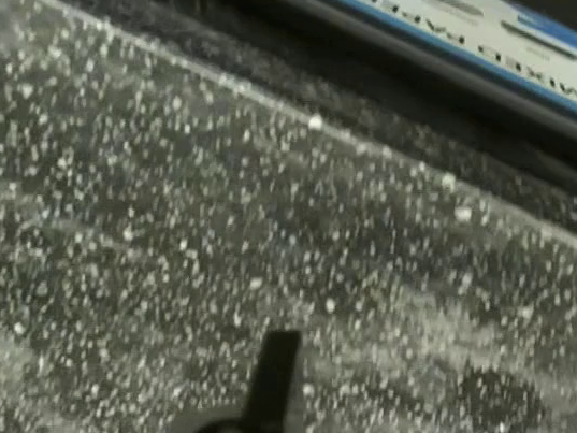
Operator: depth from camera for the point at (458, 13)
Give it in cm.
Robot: 51.4 centimetres
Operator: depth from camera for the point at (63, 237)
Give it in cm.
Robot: 29.1 centimetres
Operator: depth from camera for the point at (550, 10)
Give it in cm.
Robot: 67.0 centimetres
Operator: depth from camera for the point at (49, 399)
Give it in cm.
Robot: 32.8 centimetres
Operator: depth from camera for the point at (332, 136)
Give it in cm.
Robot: 24.8 centimetres
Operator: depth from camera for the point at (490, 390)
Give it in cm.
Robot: 27.5 centimetres
